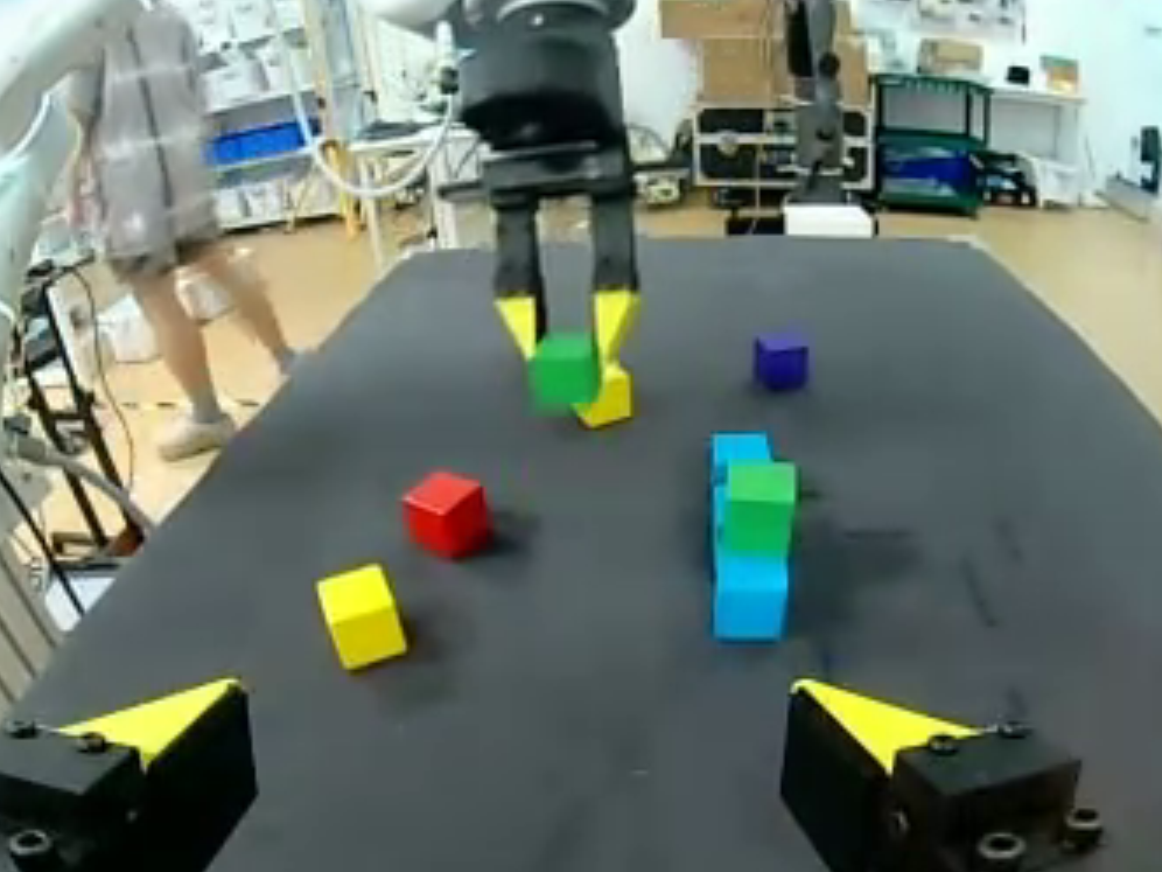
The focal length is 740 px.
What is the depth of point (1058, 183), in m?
3.49
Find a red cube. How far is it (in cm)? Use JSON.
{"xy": [446, 513], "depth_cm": 36.3}
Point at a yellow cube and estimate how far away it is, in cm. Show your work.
Location: (355, 600)
Edges: (347, 571), (377, 661)
Apparent span = √((377 − 347)² + (661 − 571)²) = 95 px
True span ≈ 4.2 cm
Depth = focal length × true span / apparent span = 740 × 4.2 / 95 = 32.7 cm
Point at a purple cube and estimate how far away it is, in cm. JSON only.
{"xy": [782, 355], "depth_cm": 48.2}
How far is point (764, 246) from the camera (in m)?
0.76
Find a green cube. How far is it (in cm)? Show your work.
Location: (757, 492)
Edges: (757, 464), (757, 555)
Apparent span = 555 − 464 = 91 px
True span ≈ 3.9 cm
Depth = focal length × true span / apparent span = 740 × 3.9 / 91 = 31.7 cm
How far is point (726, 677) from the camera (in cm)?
28.9
